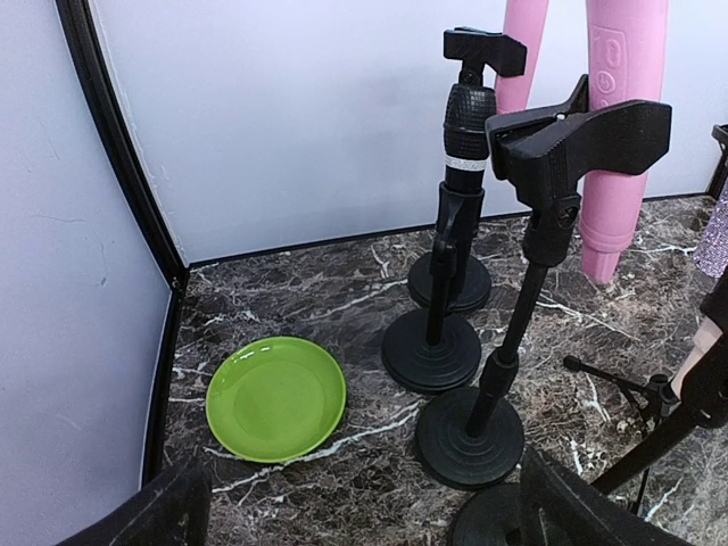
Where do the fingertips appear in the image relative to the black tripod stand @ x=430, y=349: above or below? Below.
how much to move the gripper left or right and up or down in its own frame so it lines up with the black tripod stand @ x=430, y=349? 7.8 cm to the right; 15.4 cm down.
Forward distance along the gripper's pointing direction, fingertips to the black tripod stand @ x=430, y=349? 28.1 cm.
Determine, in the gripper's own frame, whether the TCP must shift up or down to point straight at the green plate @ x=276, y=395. Down.
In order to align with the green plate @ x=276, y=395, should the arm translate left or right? Left.
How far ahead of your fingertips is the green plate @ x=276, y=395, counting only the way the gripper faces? 25.0 cm.
